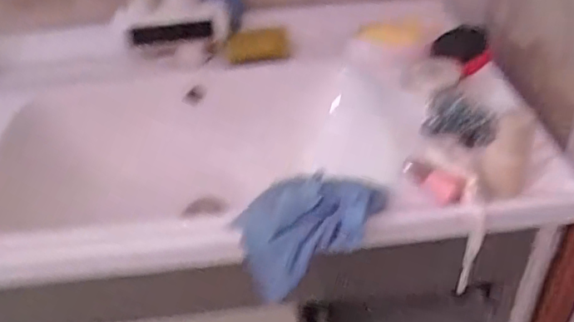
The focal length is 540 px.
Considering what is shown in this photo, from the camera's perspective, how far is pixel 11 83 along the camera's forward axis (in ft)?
2.441

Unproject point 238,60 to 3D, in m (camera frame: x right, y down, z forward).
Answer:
(-0.072, -0.149, 0.797)

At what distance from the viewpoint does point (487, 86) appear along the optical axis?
25.32 inches

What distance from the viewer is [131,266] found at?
0.499m

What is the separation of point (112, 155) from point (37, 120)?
109mm

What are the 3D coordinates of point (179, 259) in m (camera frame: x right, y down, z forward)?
(-0.101, 0.092, 0.503)

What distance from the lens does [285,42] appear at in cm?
78.4

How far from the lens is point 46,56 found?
2.445 ft

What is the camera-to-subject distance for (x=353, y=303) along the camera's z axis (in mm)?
752

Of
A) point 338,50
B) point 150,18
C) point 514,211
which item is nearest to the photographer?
point 514,211

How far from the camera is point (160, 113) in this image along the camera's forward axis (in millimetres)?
770

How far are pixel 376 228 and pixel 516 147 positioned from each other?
0.519 feet

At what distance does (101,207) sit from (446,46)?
0.529 m

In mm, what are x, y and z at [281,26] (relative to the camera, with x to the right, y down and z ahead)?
(-8, -195, 779)

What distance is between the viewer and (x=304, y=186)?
49.9 centimetres

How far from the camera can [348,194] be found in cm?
47.6

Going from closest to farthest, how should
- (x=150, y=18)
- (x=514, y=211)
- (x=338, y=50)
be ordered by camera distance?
(x=514, y=211) → (x=150, y=18) → (x=338, y=50)

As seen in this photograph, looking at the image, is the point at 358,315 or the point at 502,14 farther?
the point at 502,14

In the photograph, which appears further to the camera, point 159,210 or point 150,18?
point 159,210

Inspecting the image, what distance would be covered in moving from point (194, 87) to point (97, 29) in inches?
5.83

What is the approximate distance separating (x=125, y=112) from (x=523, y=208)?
534 mm

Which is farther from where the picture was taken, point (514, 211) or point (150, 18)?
point (150, 18)

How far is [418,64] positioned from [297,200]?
1.028 ft
